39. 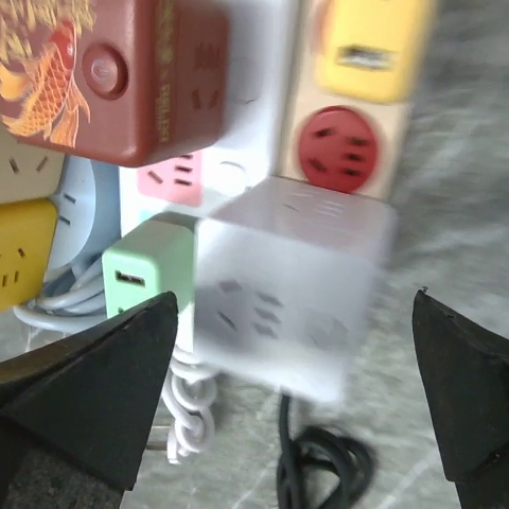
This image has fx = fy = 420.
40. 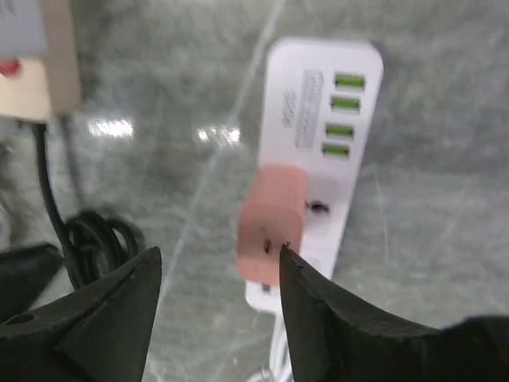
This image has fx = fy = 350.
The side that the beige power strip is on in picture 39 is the right.
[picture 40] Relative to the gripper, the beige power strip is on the left.
